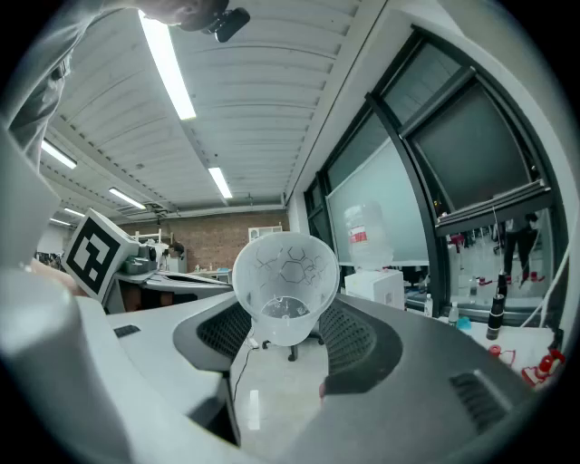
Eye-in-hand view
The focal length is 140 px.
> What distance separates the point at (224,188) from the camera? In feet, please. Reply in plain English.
The depth is 9ft.
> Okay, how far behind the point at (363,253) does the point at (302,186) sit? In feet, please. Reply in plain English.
8ft.
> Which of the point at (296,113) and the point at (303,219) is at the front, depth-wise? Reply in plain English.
The point at (296,113) sits closer.
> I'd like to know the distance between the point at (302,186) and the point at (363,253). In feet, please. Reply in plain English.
It's about 9ft.
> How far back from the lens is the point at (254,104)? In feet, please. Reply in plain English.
The camera is 5ft from the point at (254,104).
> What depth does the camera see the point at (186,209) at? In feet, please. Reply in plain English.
Approximately 12ft.
